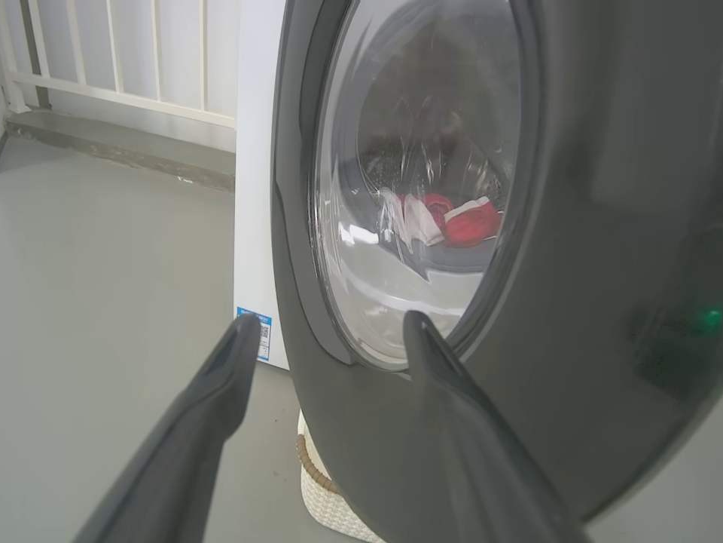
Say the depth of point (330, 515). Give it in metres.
0.46 metres

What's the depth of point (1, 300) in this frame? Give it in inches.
29 inches

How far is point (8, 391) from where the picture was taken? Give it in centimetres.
57 centimetres

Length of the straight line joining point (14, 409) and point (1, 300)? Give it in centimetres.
35 centimetres

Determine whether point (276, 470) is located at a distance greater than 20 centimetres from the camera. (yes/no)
Yes

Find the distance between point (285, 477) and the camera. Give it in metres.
0.56 metres

